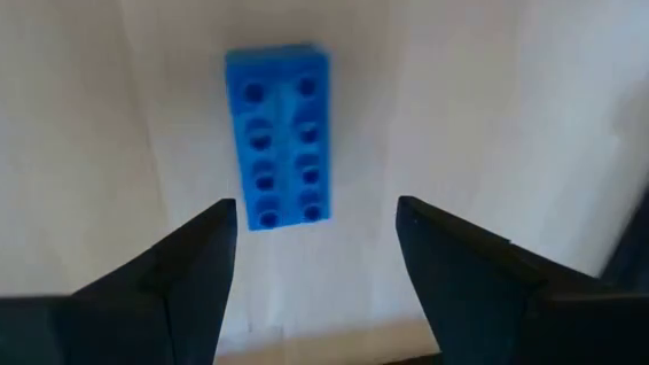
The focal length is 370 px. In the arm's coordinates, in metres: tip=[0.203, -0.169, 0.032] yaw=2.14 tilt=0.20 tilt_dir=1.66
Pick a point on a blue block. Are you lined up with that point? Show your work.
Blue block: pixel (279, 138)
Where the gripper would land: (294, 166)
Error right in the image ≈ -0.006 m
Error up in the image ≈ 0.012 m
Image right, in the arm's axes = (cos(yaw), sin(yaw)) = (cos(2.14), sin(2.14)) = (-0.539, 0.842)
Image up, in the arm's axes = (-sin(yaw), cos(yaw)) = (-0.842, -0.539)
Move = error right × image right + error up × image up = -0.006 × (-0.539, 0.842) + 0.012 × (-0.842, -0.539) = (-0.007, -0.012) m
Target = tip + move = (0.203, -0.169) + (-0.007, -0.012) = (0.196, -0.181) m
Distance to move = √((-0.007)² + (-0.012)²) = 0.014 m
Lined up (within 0.02 m)? 0.014 < 0.02, so yes
